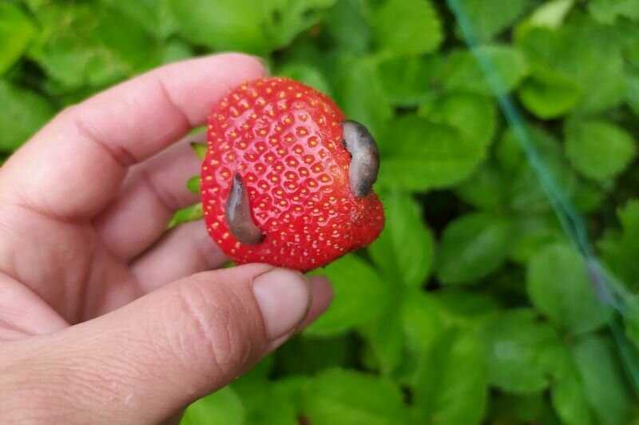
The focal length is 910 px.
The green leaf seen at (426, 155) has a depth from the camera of 0.283 m.
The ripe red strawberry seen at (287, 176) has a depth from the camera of 0.214 m.
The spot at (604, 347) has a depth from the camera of 0.268 m.
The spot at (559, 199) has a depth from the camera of 0.287 m.
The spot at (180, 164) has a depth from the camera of 0.286 m.
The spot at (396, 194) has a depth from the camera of 0.273 m.
